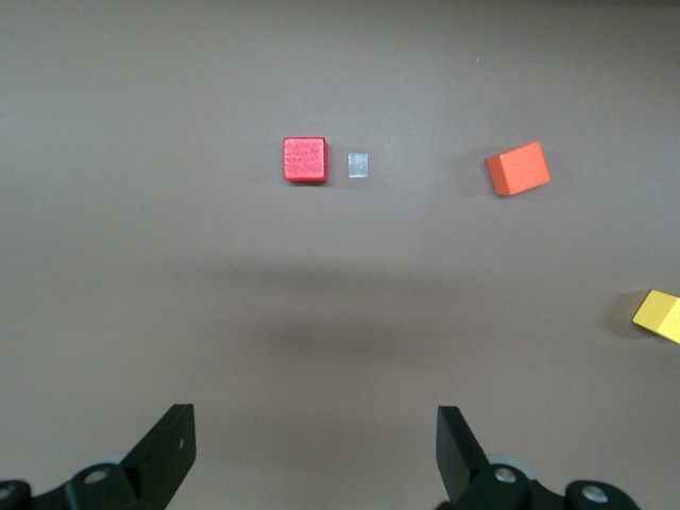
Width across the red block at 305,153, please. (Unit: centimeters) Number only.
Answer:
5.2
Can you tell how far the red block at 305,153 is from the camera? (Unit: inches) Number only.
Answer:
19.2
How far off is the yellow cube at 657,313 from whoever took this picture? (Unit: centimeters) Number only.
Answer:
51.7
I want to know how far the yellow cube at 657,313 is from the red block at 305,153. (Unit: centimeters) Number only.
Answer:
48.4
